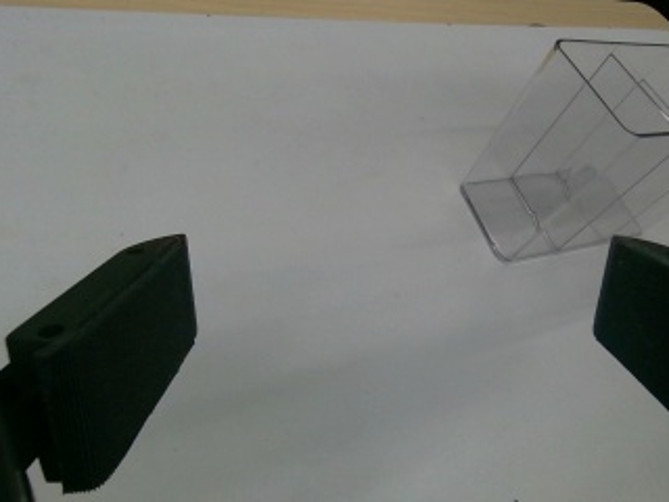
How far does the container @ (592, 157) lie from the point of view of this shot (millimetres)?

191 mm.

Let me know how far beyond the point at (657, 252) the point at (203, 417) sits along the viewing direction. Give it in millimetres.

101 mm.

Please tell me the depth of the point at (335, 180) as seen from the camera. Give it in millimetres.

260 mm.

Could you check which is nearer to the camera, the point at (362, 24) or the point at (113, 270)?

The point at (113, 270).

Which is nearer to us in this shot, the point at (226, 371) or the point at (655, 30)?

The point at (226, 371).

